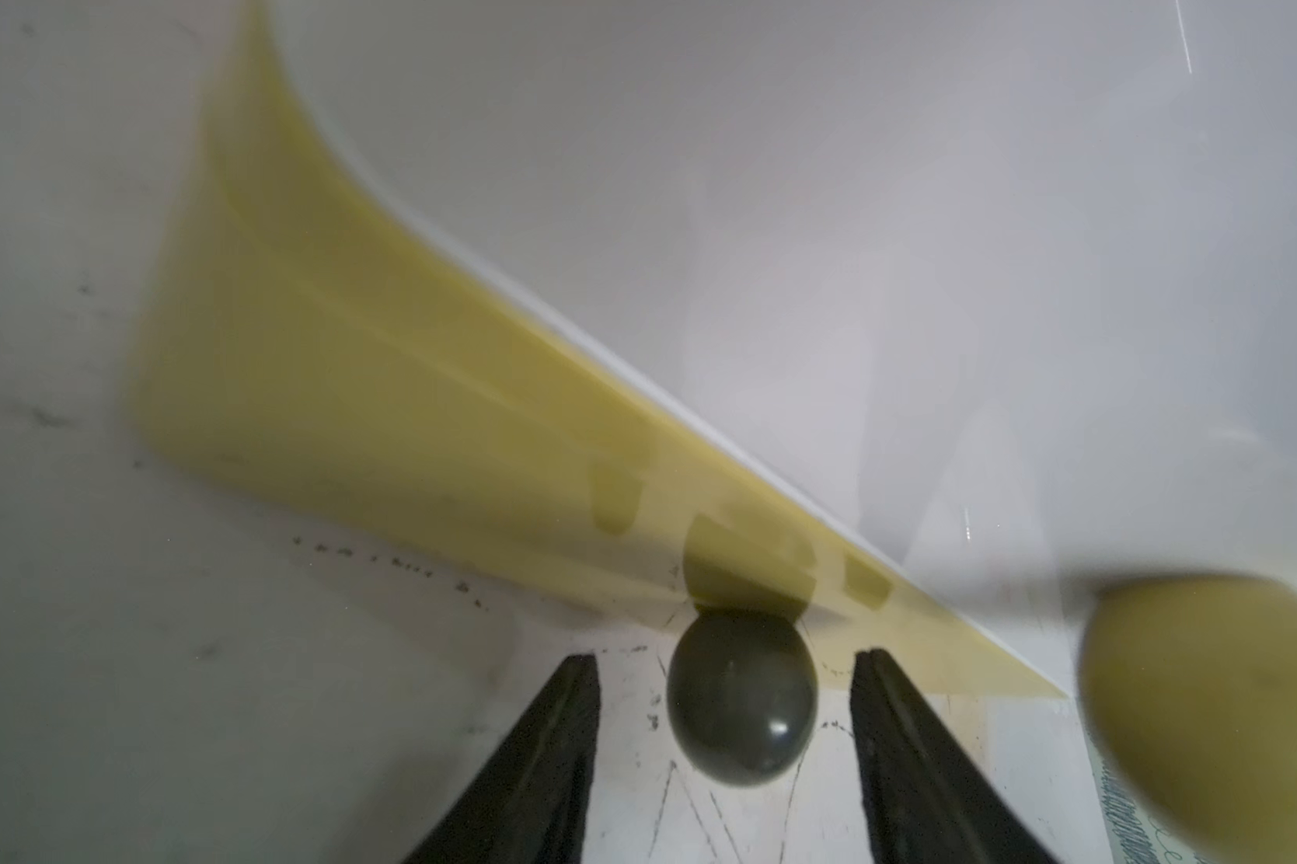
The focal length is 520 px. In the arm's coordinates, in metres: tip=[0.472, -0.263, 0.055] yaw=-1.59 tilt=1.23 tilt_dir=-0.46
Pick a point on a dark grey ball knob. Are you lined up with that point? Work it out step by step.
Dark grey ball knob: at (745, 699)
Going straight down, the gripper lands at: (726, 682)
Offset right in the image ≈ -0.004 m
Offset up in the image ≈ -0.003 m
Image right, in the arm's axes = (cos(yaw), sin(yaw)) = (cos(-1.59), sin(-1.59)) = (-0.019, -1.000)
Image up, in the arm's axes = (-sin(yaw), cos(yaw)) = (1.000, -0.019)
Move = offset right * image right + offset up * image up = -0.004 * (-0.019, -1.000) + (-0.003) * (1.000, -0.019) = (-0.003, 0.004) m
Target = tip + move = (0.472, -0.263) + (-0.003, 0.004) = (0.469, -0.259) m
Length of the move = sqrt((-0.003)^2 + 0.004^2) = 0.005 m
Lined up (within 0.02 m)? 0.005 < 0.02, so yes
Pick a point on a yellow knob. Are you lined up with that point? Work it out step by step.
Yellow knob: at (1249, 699)
Going straight down, the gripper lands at: (726, 682)
Offset right in the image ≈ -0.008 m (measured in the arm's xy plane; from this camera angle, the point appears right of the landing spot)
Offset up in the image ≈ -0.004 m
Image right, in the arm's axes = (cos(yaw), sin(yaw)) = (cos(-1.59), sin(-1.59)) = (-0.019, -1.000)
Image up, in the arm's axes = (-sin(yaw), cos(yaw)) = (1.000, -0.019)
Move = offset right * image right + offset up * image up = -0.008 * (-0.019, -1.000) + (-0.004) * (1.000, -0.019) = (-0.004, 0.008) m
Target = tip + move = (0.472, -0.263) + (-0.004, 0.008) = (0.468, -0.255) m
Length of the move = sqrt((-0.004)^2 + 0.008^2) = 0.009 m
Lined up (within 0.02 m)? 0.009 < 0.02, so yes
